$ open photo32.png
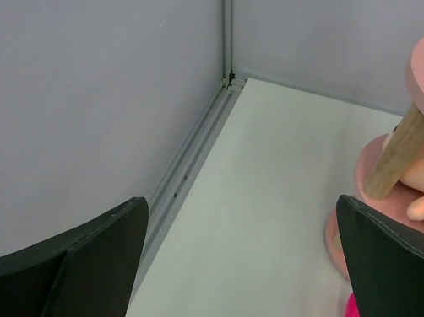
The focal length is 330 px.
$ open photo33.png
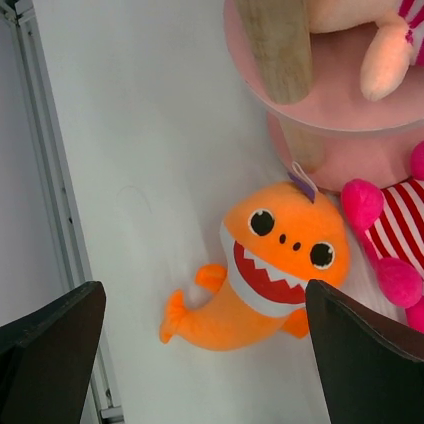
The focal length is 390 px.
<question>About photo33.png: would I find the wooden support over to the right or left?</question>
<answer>right</answer>
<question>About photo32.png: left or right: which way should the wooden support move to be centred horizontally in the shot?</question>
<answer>left</answer>
